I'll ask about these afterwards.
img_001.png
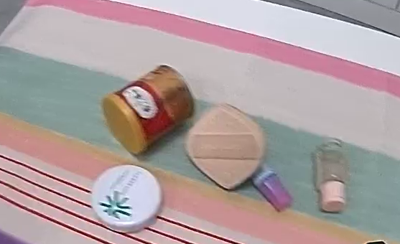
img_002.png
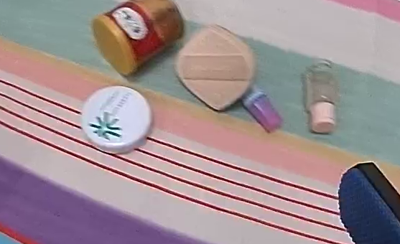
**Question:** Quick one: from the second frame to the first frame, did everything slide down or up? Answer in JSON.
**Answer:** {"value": "down"}

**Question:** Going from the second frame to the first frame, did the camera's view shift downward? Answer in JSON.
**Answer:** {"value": "no"}

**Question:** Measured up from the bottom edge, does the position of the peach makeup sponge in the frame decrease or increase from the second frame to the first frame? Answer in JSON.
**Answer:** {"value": "decrease"}

